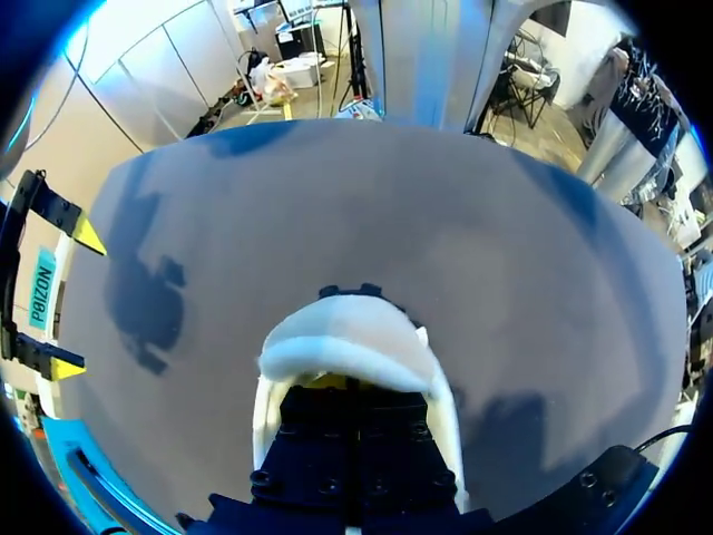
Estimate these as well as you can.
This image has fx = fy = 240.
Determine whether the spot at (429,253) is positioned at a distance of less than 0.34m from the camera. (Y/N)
Y

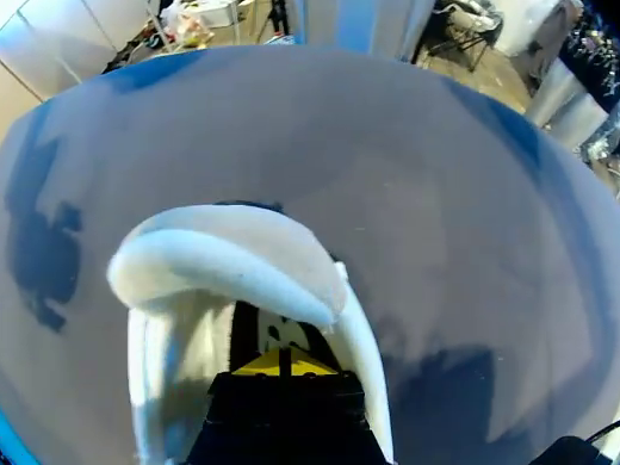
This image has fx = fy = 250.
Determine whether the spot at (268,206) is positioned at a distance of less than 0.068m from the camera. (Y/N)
N

